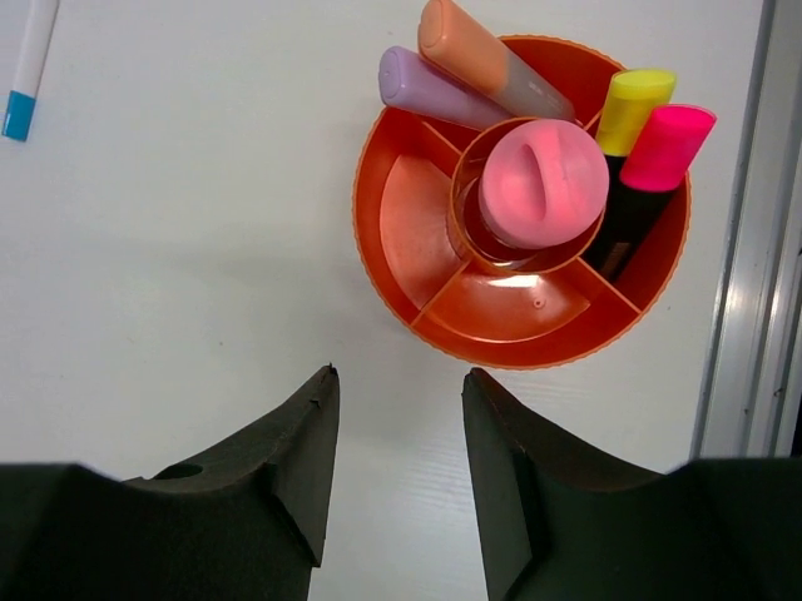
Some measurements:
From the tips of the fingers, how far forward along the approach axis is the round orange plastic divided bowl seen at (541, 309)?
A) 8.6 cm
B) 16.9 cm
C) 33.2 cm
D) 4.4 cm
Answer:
A) 8.6 cm
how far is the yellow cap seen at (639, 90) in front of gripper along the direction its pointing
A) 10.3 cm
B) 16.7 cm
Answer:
A) 10.3 cm
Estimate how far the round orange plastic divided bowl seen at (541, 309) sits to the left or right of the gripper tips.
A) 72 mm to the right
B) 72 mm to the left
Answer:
A) 72 mm to the right
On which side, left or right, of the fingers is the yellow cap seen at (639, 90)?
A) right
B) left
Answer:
A) right
